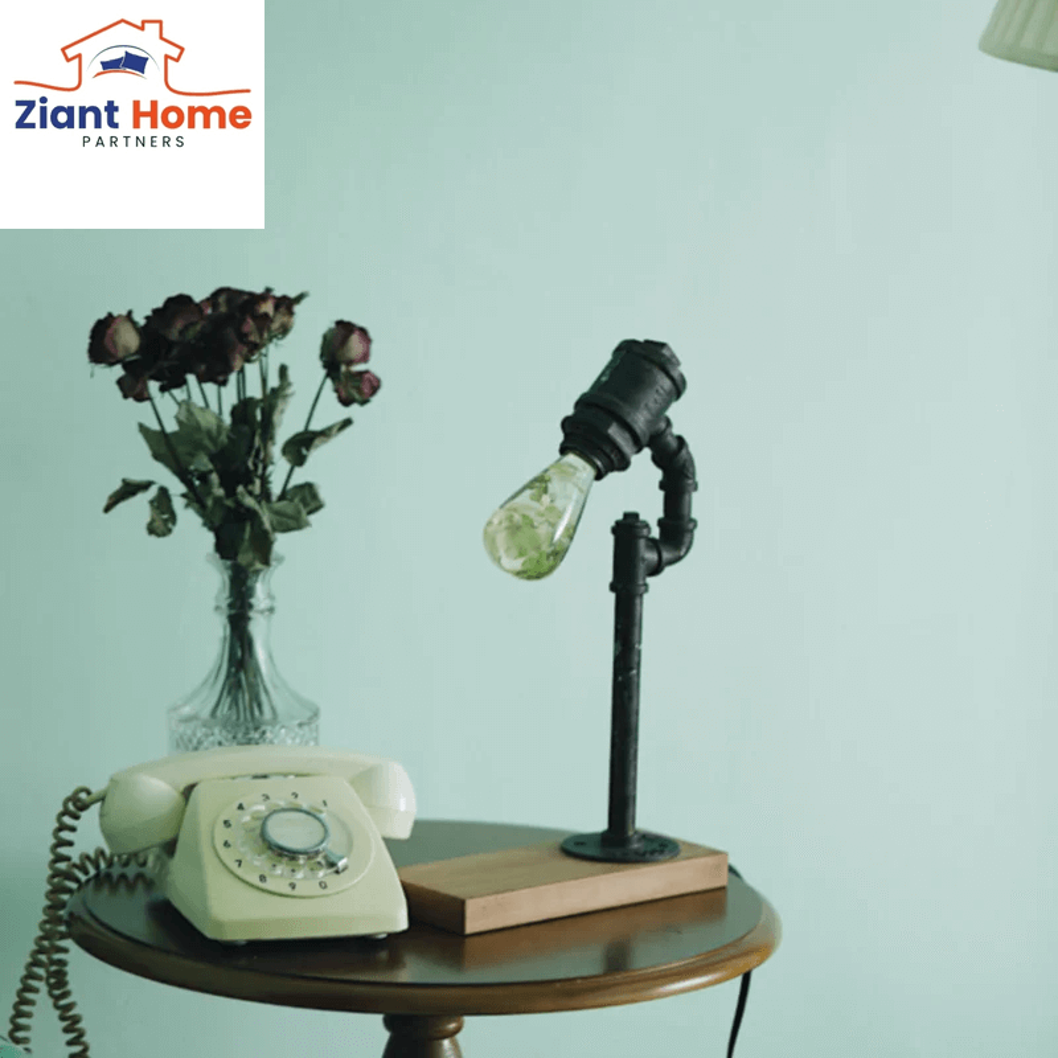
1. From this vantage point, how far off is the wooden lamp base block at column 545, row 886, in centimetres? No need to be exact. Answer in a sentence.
Looking through the camera, the wooden lamp base block at column 545, row 886 is about 168 cm away.
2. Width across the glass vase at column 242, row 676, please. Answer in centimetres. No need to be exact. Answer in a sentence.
The estimated width of the glass vase at column 242, row 676 is 12 cm.
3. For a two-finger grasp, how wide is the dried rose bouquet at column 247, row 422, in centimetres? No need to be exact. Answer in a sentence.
In reality, the dried rose bouquet at column 247, row 422 is 23 cm wide.
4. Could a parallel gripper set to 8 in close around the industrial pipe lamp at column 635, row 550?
Yes
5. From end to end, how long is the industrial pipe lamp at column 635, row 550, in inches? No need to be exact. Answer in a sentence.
The estimate for the length of the industrial pipe lamp at column 635, row 550 is 15 in.
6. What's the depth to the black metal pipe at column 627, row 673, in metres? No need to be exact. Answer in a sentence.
The black metal pipe at column 627, row 673 lies at roughly 1.80 m from the camera.
